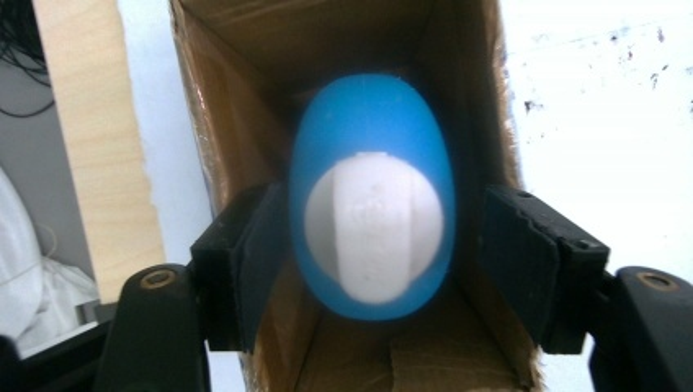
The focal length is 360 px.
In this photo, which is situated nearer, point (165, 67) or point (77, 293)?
point (165, 67)

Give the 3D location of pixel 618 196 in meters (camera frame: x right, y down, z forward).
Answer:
(0.201, 0.000, 0.260)

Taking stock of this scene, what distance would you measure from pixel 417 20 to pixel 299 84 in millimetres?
82

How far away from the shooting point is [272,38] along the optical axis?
15.0cm

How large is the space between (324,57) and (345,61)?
0.055 feet

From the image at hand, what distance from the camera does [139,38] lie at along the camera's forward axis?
29.5cm

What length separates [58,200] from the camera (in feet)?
3.468

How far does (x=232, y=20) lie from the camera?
0.129 metres

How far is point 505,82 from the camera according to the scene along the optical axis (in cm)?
10.8

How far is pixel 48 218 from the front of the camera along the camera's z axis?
3.485 ft

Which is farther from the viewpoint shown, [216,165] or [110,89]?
[110,89]

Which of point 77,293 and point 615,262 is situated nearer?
point 615,262

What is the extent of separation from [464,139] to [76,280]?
1.236 m

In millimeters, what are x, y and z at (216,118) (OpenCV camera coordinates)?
(-46, -28, 126)

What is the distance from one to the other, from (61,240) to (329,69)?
1.228m

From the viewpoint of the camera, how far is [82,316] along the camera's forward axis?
35.4 cm

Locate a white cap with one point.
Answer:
(371, 191)

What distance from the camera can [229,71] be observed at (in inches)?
5.67
